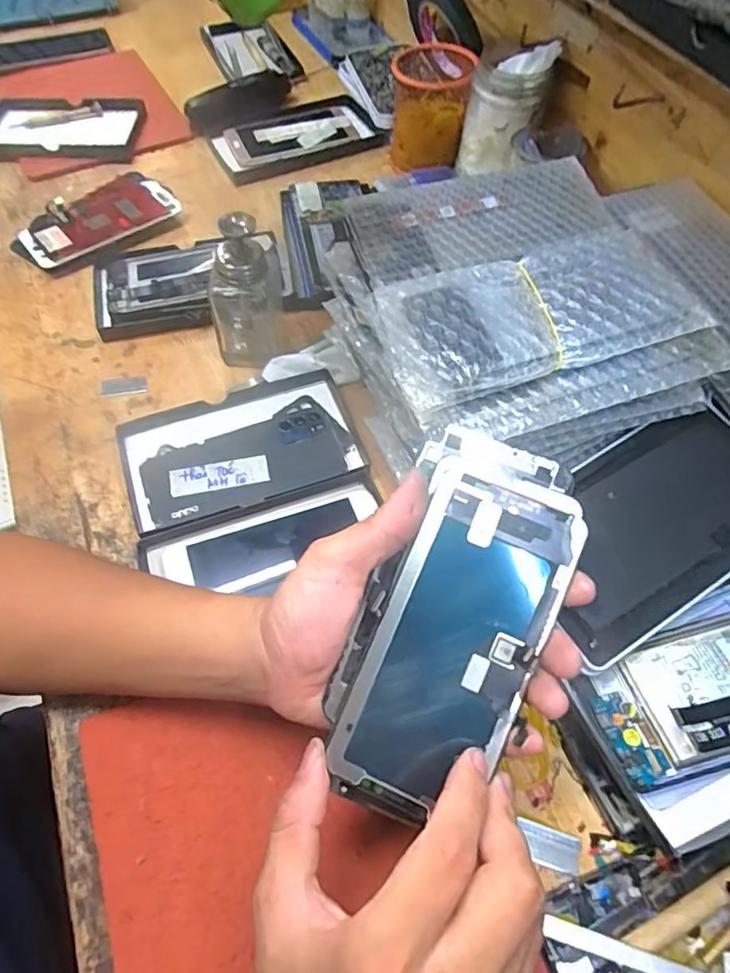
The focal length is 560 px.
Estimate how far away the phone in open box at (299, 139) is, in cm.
67.7
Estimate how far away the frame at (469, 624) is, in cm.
26.3
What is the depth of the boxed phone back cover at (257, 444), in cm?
44.9
